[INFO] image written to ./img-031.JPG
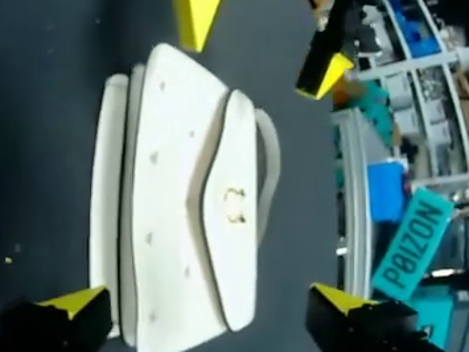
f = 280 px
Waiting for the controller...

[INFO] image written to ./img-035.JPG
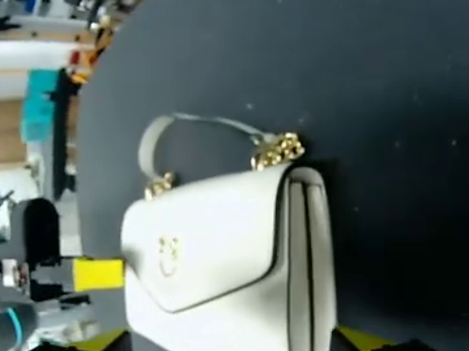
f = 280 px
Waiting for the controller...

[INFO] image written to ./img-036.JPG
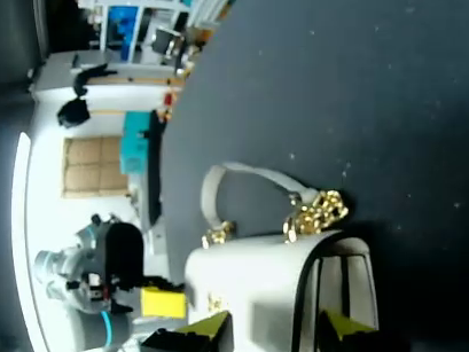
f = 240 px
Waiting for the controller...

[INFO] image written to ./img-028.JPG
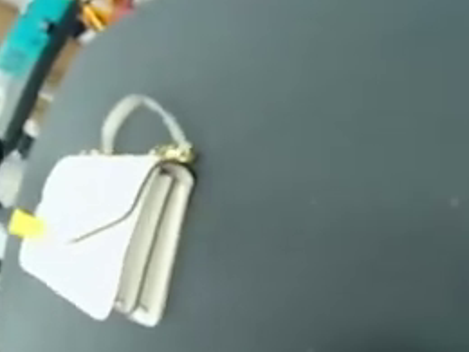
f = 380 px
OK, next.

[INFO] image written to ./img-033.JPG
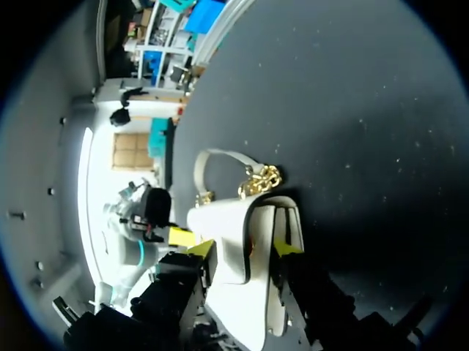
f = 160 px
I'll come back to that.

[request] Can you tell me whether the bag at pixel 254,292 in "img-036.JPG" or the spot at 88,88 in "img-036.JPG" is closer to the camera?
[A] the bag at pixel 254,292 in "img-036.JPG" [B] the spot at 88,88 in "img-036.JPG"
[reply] A
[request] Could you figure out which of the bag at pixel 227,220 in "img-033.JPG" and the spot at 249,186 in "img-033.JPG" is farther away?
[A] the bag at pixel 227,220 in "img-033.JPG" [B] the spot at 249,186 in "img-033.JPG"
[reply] B
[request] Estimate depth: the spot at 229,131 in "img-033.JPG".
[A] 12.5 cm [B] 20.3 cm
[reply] B
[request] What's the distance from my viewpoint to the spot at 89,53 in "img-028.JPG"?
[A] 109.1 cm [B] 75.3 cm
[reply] B
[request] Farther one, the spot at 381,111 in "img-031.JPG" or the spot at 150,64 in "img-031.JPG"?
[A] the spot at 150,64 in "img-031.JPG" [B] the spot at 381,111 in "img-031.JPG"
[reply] B
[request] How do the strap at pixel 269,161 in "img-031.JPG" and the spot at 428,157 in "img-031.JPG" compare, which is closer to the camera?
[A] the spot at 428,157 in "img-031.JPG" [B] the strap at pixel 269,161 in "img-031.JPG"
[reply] B
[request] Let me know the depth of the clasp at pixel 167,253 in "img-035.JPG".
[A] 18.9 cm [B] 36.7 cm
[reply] A
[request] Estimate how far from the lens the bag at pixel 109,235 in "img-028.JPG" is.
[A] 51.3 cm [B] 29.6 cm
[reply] B
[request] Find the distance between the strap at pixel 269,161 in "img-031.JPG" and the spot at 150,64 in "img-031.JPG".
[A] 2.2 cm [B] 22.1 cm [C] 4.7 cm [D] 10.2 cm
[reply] B
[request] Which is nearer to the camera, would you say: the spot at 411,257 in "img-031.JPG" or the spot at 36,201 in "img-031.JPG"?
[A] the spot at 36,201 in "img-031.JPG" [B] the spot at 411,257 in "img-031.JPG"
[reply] A
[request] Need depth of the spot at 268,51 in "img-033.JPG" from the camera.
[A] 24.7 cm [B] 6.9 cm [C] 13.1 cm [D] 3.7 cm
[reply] C
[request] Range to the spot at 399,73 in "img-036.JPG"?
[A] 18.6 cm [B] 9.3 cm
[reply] B
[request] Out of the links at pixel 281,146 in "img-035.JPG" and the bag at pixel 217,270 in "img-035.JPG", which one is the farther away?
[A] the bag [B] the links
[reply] B
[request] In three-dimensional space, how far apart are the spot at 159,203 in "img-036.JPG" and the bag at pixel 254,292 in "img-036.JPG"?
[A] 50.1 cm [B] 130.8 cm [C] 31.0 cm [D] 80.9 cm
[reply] B
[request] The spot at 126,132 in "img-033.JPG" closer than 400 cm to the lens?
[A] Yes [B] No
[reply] A
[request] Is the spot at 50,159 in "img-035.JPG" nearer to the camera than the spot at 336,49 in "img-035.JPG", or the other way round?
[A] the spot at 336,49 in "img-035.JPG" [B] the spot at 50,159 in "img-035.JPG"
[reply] A
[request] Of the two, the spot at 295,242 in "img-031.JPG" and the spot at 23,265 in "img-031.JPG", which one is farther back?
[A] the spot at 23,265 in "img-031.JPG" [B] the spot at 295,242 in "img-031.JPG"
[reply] B
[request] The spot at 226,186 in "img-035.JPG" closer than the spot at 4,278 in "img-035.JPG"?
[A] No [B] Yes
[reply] B
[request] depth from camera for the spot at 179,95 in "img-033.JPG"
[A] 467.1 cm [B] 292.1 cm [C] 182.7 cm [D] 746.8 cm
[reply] B
